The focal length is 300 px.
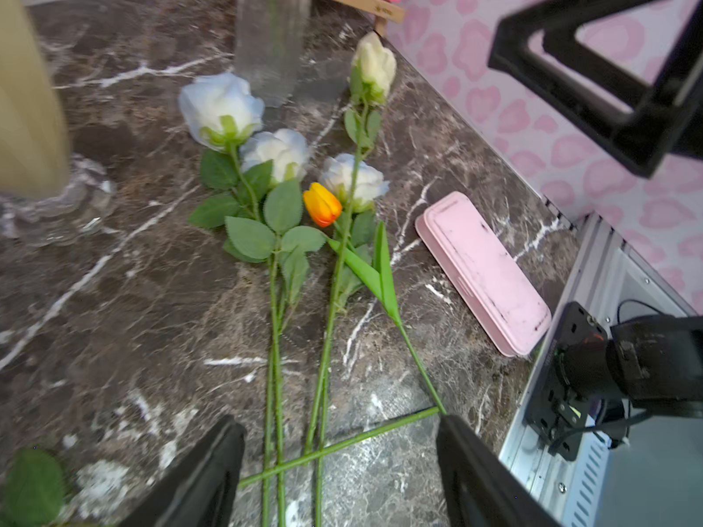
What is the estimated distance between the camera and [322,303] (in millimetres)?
322

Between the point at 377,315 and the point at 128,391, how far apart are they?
0.792 ft

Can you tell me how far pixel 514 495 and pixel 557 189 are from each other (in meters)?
0.678

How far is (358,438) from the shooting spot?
272 mm

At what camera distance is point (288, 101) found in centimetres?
40.4

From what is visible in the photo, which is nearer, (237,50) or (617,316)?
(237,50)

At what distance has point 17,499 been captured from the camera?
0.190 m

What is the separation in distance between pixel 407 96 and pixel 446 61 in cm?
16.6

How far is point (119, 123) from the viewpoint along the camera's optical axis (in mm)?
309

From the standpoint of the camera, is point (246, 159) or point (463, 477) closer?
point (463, 477)

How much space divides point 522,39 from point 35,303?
0.366 meters

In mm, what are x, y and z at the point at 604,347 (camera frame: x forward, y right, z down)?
(353, 292, 91)

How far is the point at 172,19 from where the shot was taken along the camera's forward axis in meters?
0.381

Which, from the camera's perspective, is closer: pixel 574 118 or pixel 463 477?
pixel 463 477

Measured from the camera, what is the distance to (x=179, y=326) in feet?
0.867

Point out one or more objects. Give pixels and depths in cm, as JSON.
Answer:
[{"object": "crossed green stems", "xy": [275, 365], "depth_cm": 27.5}]

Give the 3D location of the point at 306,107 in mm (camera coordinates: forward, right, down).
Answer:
(412, -65, -206)

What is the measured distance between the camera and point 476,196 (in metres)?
0.473
